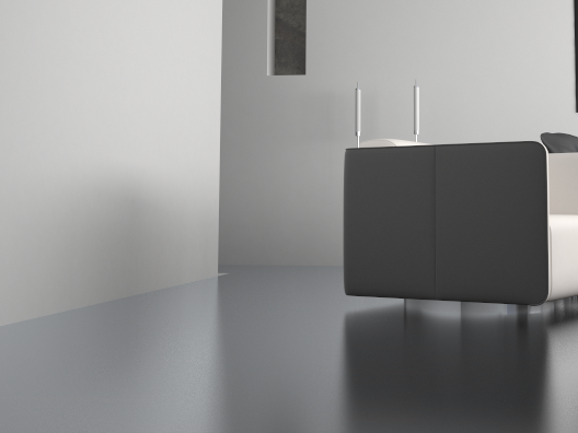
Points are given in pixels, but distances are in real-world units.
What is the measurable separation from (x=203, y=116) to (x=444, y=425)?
4.23 metres

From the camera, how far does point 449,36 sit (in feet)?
23.9

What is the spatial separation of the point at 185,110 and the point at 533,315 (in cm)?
252

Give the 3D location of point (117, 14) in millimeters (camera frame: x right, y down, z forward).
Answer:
(-777, -918, 4377)

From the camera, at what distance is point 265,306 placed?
4.07 meters

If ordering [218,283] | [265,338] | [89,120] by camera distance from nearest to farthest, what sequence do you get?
1. [265,338]
2. [89,120]
3. [218,283]

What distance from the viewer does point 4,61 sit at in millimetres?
3356

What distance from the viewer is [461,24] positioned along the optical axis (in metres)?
7.28

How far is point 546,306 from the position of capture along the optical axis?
3.88 metres

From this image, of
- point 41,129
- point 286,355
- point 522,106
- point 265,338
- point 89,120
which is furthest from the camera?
point 522,106

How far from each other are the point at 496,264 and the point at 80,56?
1.87 meters

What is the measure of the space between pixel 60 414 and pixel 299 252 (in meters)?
5.65

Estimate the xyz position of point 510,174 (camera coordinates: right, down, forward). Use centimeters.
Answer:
(84, -16, 360)

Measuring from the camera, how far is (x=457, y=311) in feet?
12.5

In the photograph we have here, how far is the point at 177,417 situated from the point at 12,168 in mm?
1840

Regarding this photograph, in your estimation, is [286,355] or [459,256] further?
[459,256]

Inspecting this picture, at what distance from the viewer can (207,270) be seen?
5940mm

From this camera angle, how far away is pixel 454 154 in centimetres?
373

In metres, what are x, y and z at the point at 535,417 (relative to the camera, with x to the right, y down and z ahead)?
(0.46, 0.37, 1.81)

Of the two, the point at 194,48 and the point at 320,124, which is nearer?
the point at 194,48

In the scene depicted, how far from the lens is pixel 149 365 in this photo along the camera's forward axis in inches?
97.7

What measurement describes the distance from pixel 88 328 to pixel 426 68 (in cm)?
462
